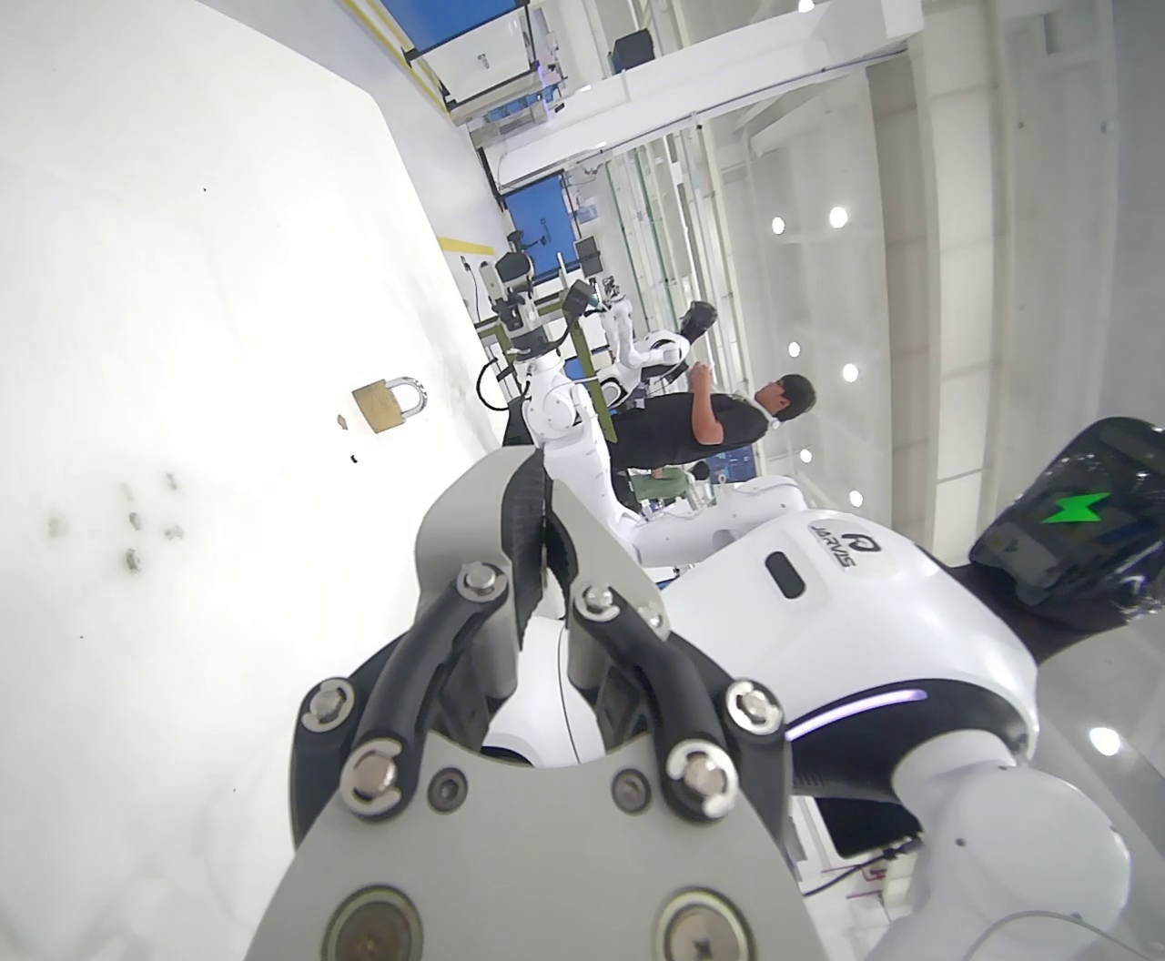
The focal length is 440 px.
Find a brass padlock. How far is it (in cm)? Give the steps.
Location: (378, 401)
Edge pixels: (384, 380), (401, 423)
Size in the image = √((401 - 384)² + (423 - 380)²) = 46 px
Physical size ≈ 4.2 cm
Distance from the camera = focal length · physical size / size in the image = 440 · 4.2 / 46 = 40.2 cm
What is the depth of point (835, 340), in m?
4.450
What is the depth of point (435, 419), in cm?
56.4
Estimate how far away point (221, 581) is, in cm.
22.5
